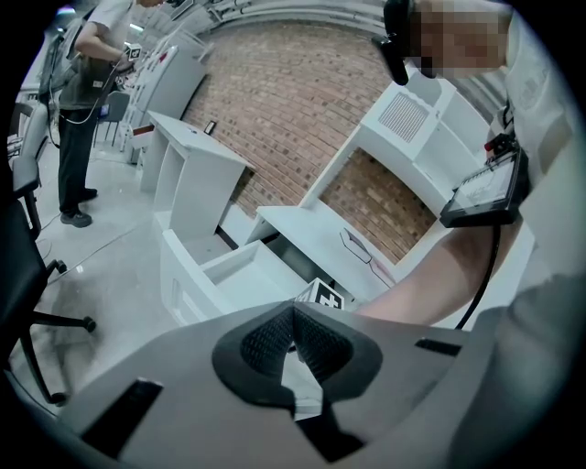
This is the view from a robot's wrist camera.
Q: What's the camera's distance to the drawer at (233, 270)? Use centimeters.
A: Roughly 40 cm from the viewpoint.
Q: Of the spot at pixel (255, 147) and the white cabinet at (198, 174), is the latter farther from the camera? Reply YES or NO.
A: NO
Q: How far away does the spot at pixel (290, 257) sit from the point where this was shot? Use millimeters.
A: 709 mm or so.
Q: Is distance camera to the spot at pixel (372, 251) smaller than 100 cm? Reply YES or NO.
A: YES
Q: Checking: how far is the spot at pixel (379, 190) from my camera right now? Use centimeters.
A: Approximately 81 cm.
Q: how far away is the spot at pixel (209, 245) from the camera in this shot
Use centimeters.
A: Somewhere near 112 cm.
